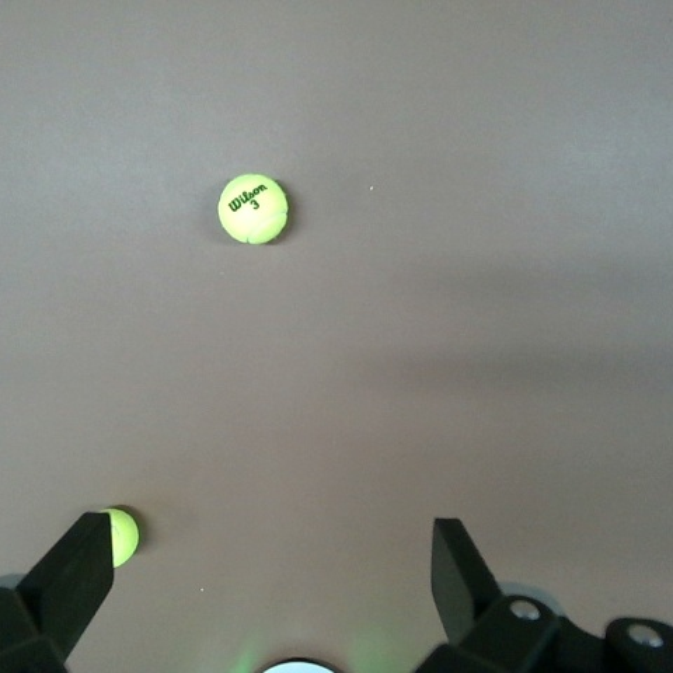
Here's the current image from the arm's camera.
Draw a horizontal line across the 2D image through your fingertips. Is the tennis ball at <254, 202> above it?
Yes.
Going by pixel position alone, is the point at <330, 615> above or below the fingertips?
The point at <330, 615> appears below the fingertips in the photo.
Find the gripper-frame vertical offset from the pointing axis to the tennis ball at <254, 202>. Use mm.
The gripper should go 164mm up.
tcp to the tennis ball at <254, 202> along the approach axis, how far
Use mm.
Roughly 370mm ahead of the tips.
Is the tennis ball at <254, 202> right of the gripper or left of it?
From what I can see, left.
